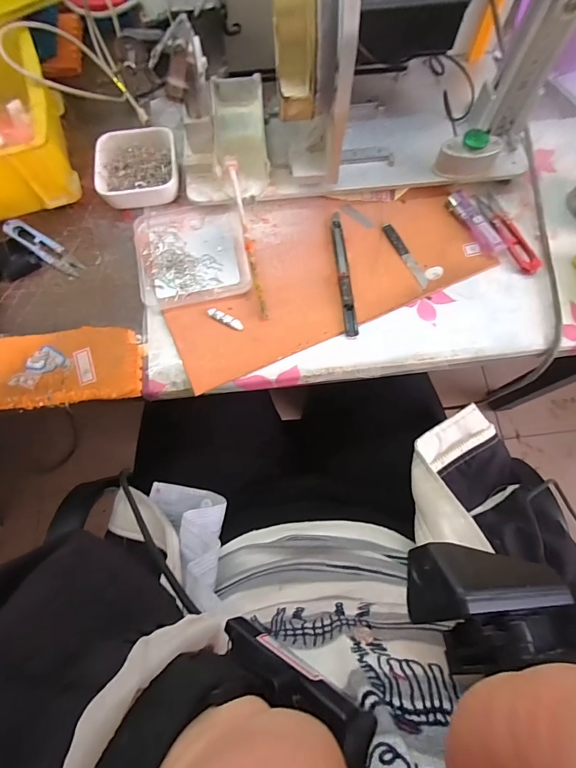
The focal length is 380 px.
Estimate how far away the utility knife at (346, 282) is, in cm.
36.7
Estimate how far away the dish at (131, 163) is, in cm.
39.6
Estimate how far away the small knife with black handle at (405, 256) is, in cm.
37.6
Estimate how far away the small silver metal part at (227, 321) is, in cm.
35.7
